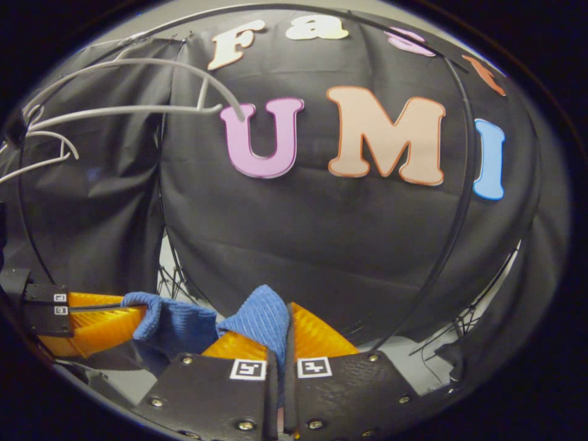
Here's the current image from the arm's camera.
the spot at pixel (392, 202) compared to the spot at pixel (316, 305), nearer: The spot at pixel (392, 202).
depth to the spot at pixel (372, 340): 29.8 inches.
point-to-point distance the spot at pixel (372, 340)–the spot at pixel (170, 275): 43.6 inches.
further back: the spot at pixel (170, 275) or the spot at pixel (353, 104): The spot at pixel (170, 275).
